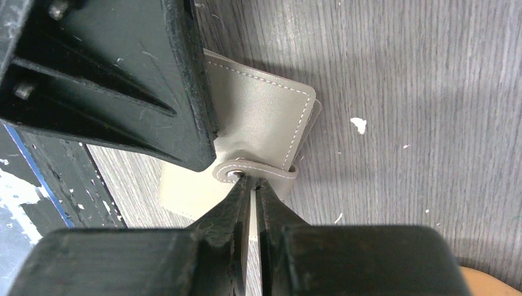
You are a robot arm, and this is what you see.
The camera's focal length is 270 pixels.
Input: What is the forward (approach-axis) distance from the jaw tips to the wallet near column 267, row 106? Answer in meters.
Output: 0.017 meters
